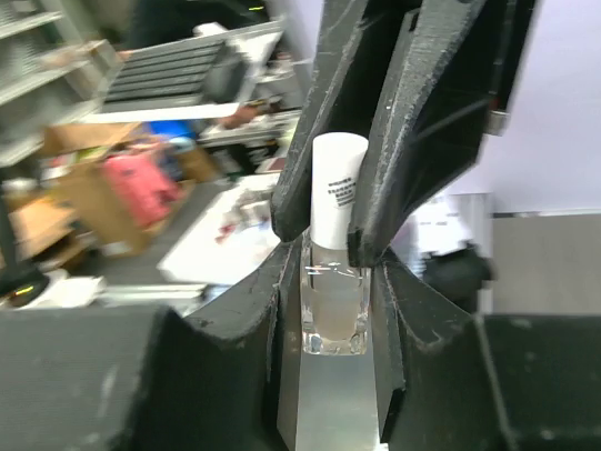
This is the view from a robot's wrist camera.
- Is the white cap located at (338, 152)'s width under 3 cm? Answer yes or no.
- Yes.
